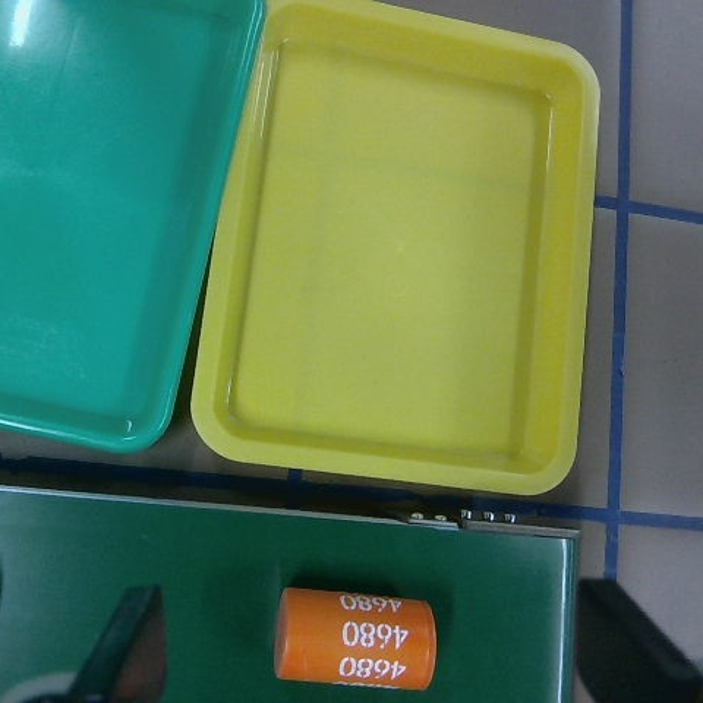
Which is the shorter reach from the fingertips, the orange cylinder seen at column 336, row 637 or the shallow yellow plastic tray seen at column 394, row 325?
the orange cylinder
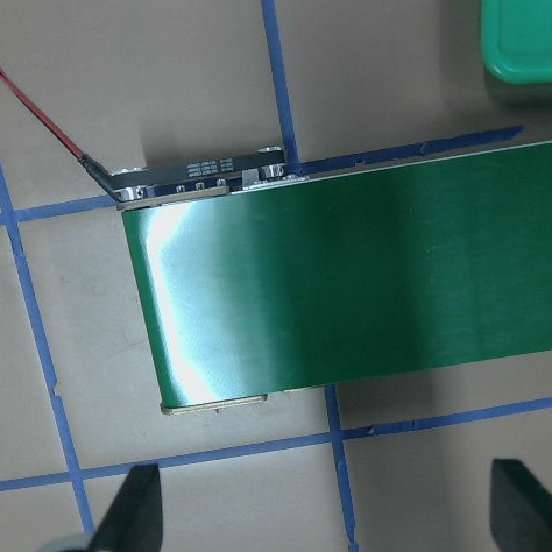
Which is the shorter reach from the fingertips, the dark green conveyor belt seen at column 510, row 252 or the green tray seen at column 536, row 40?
the dark green conveyor belt
